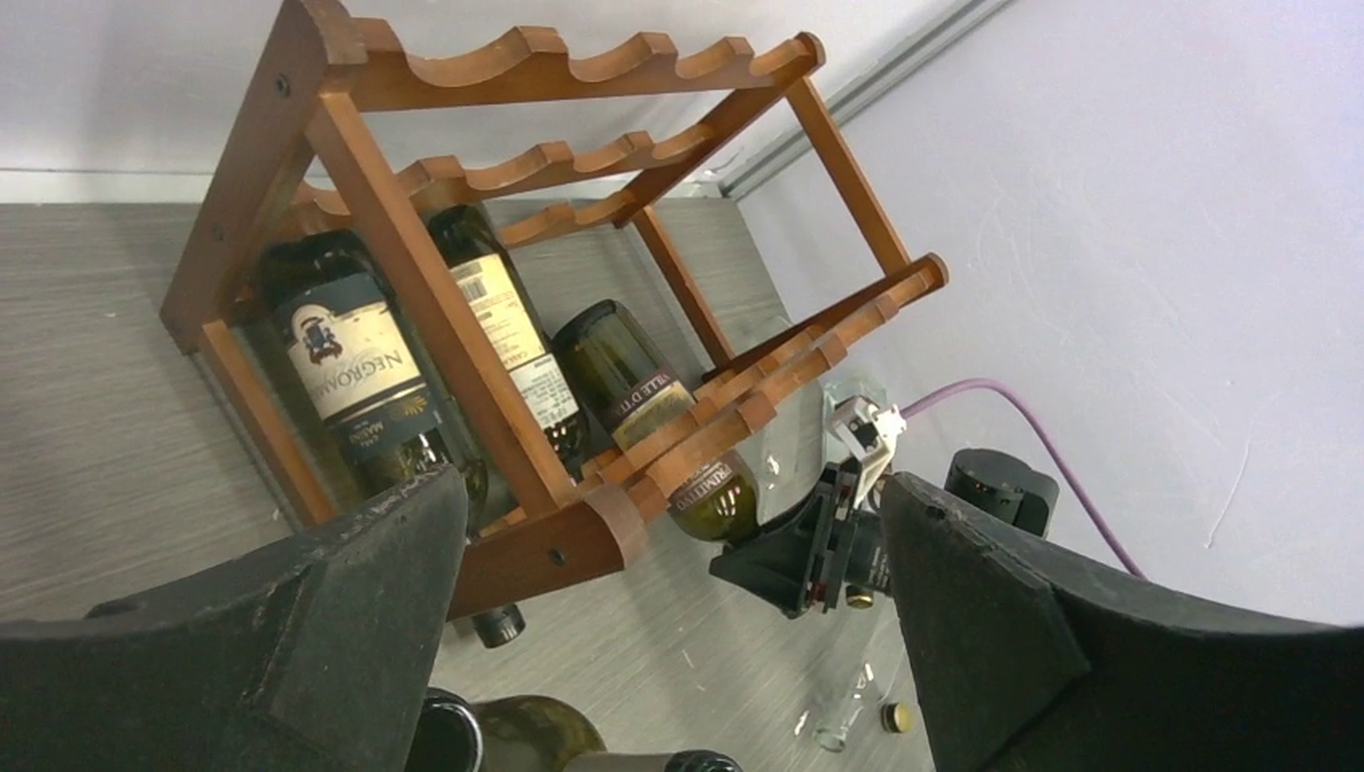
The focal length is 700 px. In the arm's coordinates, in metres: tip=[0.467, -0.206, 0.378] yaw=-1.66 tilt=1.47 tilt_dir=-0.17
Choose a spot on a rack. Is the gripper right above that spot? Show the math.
Rack: at (533, 549)
Going straight down, the gripper lands at: (255, 685)
Gap right in the picture ≈ 0.043 m
Gap up in the picture ≈ 0.030 m
Picture right, in the arm's axes = (cos(yaw), sin(yaw)) = (cos(-1.66), sin(-1.66)) = (-0.089, -0.996)
Picture up, in the arm's axes = (-sin(yaw), cos(yaw)) = (0.996, -0.089)
Move = gap right × picture right + gap up × picture up = 0.043 × (-0.089, -0.996) + 0.030 × (0.996, -0.089) = (0.026, -0.045) m
Goal = tip + move = (0.467, -0.206) + (0.026, -0.045) = (0.493, -0.251) m
Length of the move = √(0.026² + (-0.045)²) = 0.052 m
Lined up (within 0.02 m)? 0.052 ≥ 0.02, so no
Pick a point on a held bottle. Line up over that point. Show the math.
Held bottle: at (710, 491)
Going straight down, the gripper lands at: (255, 685)
Gap right in the picture ≈ 0.245 m
Gap up in the picture ≈ 0.152 m
Picture right, in the arm's axes = (cos(yaw), sin(yaw)) = (cos(-1.66), sin(-1.66)) = (-0.089, -0.996)
Picture up, in the arm's axes = (-sin(yaw), cos(yaw)) = (0.996, -0.089)
Move = gap right × picture right + gap up × picture up = 0.245 × (-0.089, -0.996) + 0.152 × (0.996, -0.089) = (0.130, -0.258) m
Goal = tip + move = (0.467, -0.206) + (0.130, -0.258) = (0.597, -0.464) m
Length of the move = √(0.130² + (-0.258)²) = 0.289 m
Lined up to begin with (within 0.02 m)? 0.289 ≥ 0.02, so no
